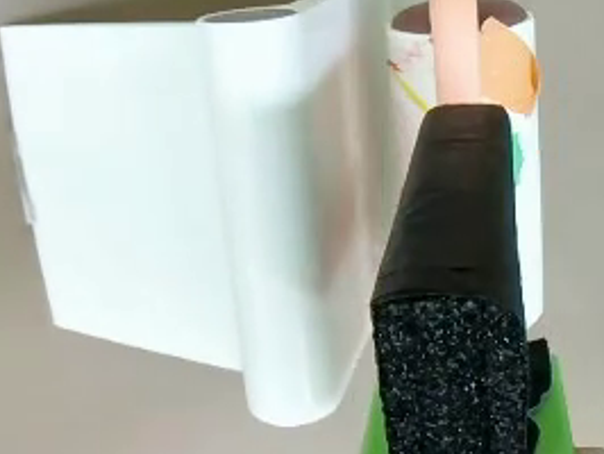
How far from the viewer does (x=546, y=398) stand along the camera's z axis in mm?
128

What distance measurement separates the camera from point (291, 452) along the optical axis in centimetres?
33.6

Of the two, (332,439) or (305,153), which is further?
(332,439)

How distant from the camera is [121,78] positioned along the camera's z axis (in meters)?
0.222

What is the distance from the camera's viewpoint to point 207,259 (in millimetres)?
228

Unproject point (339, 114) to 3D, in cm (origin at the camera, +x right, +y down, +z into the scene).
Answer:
(0.9, -2.8, 20.6)

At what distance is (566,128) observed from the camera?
32.5cm

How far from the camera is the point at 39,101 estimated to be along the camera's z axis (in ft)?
0.798

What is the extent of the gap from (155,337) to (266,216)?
3.05 inches

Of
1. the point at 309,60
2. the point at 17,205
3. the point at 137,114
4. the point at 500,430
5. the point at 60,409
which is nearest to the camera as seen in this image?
the point at 500,430

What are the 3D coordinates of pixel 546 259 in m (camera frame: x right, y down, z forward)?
(0.105, 0.015, 0.345)

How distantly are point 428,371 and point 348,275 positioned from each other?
0.398 ft

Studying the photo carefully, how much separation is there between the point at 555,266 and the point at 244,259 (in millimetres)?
189

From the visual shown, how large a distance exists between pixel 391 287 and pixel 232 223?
0.333ft

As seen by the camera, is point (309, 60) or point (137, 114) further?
point (137, 114)

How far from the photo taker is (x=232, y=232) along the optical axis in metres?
0.203

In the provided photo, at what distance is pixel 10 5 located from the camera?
0.243 meters

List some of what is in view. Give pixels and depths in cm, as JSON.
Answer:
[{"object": "pink lint-roller handle", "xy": [453, 30], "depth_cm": 17.2}]
